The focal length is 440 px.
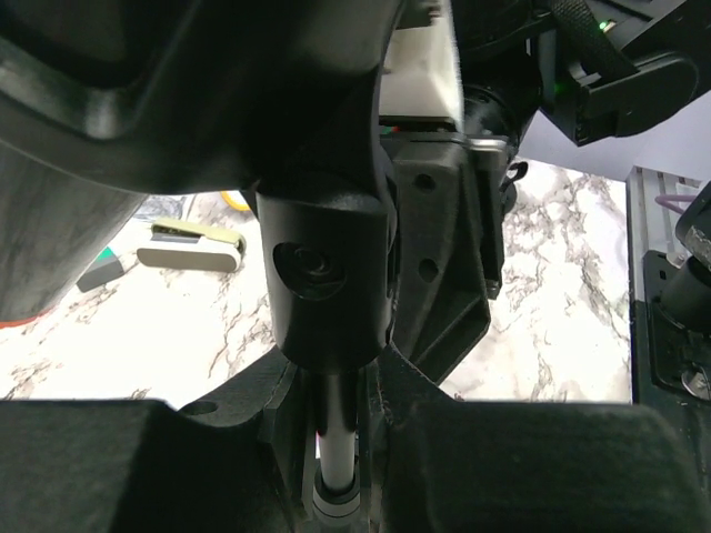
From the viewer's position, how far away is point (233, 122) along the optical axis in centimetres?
5.6

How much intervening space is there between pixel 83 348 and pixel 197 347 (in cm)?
9.8

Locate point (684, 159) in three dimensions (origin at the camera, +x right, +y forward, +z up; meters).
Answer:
(0.468, 0.619, 0.162)

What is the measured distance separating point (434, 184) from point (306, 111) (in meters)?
0.091

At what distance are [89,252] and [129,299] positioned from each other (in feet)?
1.261

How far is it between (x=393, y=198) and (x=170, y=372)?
13.72 inches

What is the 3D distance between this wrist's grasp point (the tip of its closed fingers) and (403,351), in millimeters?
34

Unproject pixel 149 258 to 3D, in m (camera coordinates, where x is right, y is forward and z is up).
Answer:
(-0.216, 0.447, 0.014)

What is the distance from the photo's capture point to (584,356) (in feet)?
1.330

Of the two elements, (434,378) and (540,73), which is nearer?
(434,378)

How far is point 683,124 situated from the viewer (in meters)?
0.595

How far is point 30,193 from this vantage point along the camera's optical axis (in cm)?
6.6

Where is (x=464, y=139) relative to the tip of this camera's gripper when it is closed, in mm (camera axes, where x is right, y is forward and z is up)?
(43, 1, 65)

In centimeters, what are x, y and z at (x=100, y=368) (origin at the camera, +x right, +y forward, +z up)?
(-22.0, 36.7, -8.2)

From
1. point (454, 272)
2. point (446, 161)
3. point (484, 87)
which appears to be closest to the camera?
point (446, 161)

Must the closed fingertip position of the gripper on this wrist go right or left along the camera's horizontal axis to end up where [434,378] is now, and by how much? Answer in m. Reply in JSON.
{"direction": "right", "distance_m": 0.040}

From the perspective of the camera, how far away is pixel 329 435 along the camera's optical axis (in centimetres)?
10.6

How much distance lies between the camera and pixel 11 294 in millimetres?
82

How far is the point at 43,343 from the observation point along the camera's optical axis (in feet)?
1.251

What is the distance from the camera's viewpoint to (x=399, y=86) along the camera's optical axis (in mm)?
154

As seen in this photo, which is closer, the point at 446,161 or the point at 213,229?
the point at 446,161

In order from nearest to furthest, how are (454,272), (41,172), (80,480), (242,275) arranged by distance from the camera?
(80,480), (41,172), (454,272), (242,275)

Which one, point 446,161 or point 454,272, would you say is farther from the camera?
point 454,272

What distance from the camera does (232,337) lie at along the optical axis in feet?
1.307

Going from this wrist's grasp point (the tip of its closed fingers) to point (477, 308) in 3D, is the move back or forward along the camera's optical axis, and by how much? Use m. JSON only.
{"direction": "forward", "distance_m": 0.048}

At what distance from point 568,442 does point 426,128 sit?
145 millimetres

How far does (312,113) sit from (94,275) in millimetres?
441
